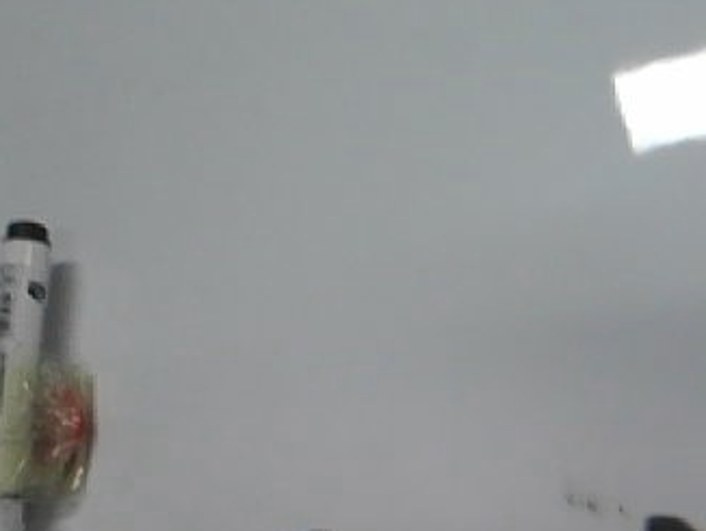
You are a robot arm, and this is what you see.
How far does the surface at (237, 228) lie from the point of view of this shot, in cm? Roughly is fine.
approximately 37 centimetres

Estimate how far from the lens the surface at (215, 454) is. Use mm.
approximately 352 millimetres

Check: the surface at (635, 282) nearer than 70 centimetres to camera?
yes

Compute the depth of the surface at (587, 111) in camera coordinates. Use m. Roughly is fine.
approximately 0.32 metres

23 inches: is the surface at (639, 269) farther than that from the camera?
no

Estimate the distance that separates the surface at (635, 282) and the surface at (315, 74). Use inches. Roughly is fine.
approximately 5 inches

